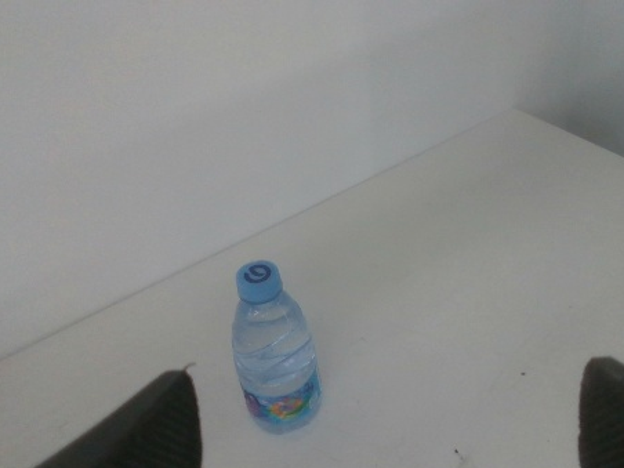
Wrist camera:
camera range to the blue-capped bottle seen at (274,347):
0.472 m
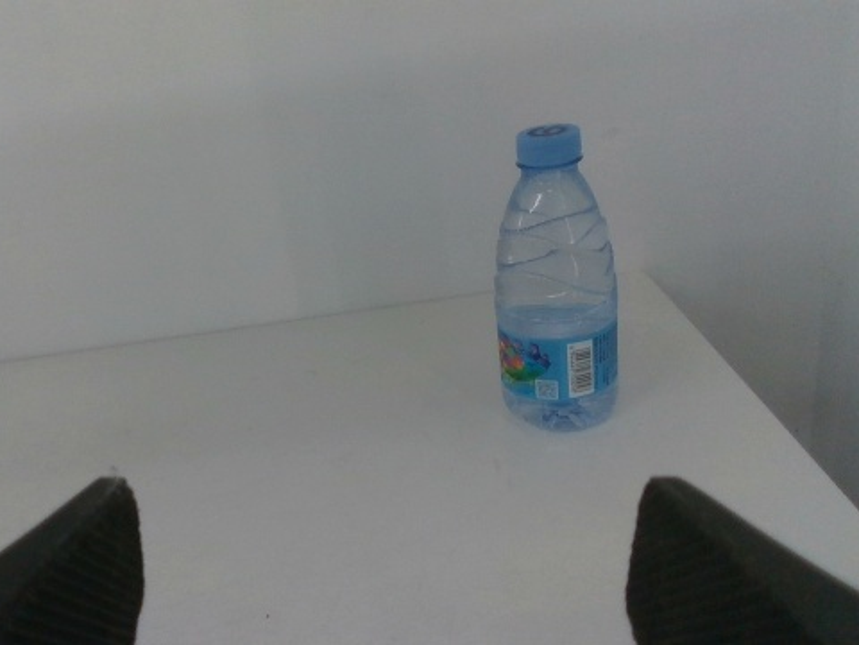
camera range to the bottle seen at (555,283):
0.413 m
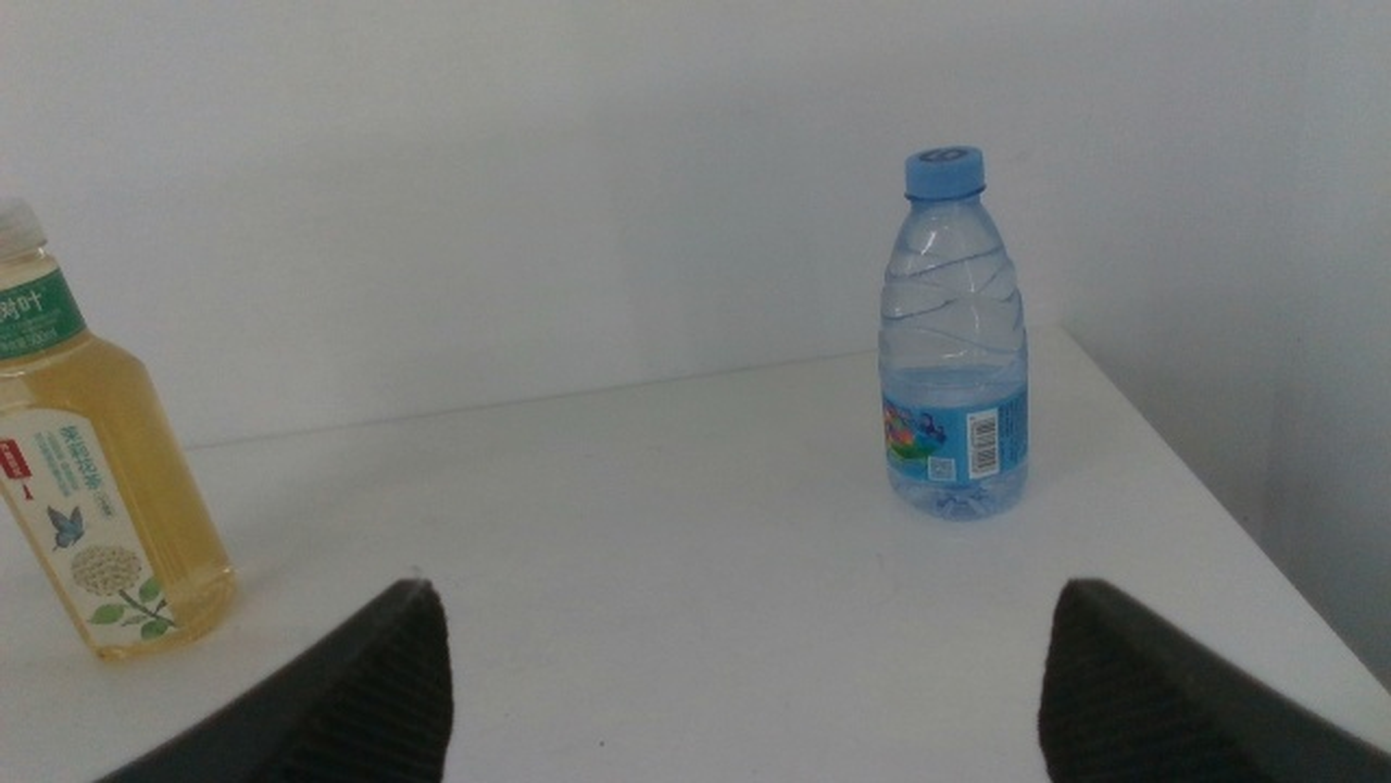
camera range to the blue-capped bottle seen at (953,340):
0.412 m
